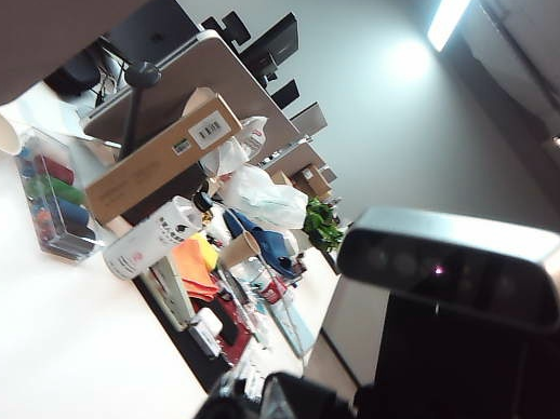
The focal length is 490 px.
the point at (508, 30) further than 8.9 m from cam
nope
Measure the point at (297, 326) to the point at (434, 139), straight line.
3.51 m
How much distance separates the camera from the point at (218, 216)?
1.51 m
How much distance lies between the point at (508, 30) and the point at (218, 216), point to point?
3.28 m
